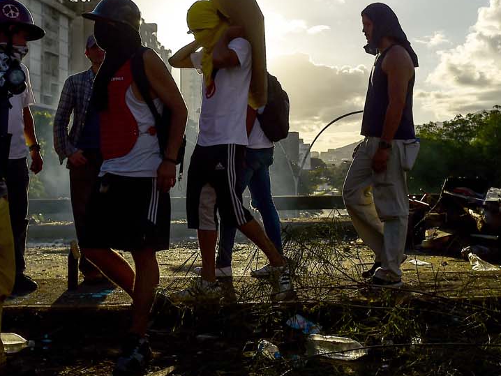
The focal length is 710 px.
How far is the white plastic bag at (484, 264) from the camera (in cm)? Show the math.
Opposite edges: (467, 254), (497, 270)
Real size ≈ 32.6 cm
Apparent size = √((497 − 467)² + (270 − 254)²) = 34 px
Depth = focal length × real size ÷ apparent size = 710 × 32.6 ÷ 34 = 680.8 cm
